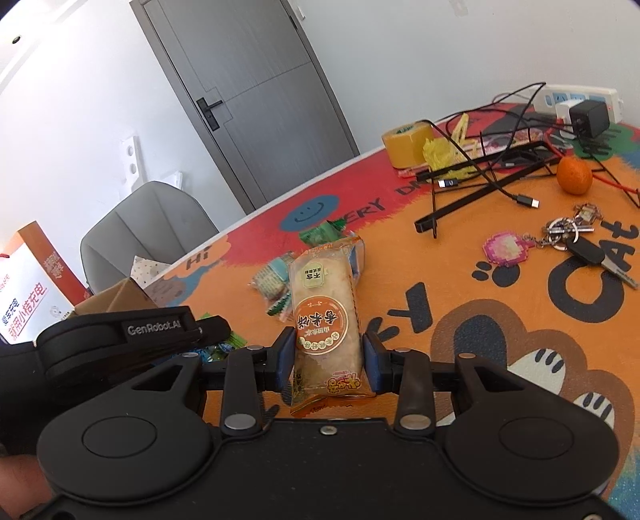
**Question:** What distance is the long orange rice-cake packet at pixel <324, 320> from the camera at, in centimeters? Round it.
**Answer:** 13 cm.

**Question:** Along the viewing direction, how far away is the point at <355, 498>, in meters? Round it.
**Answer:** 0.04 m.

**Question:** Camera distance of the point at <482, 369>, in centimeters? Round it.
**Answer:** 8 cm.

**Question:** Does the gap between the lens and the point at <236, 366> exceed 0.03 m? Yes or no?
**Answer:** Yes.

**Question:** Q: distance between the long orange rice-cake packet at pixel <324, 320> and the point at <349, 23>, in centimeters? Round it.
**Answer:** 138 cm.

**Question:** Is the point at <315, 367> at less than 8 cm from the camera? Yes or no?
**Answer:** No.

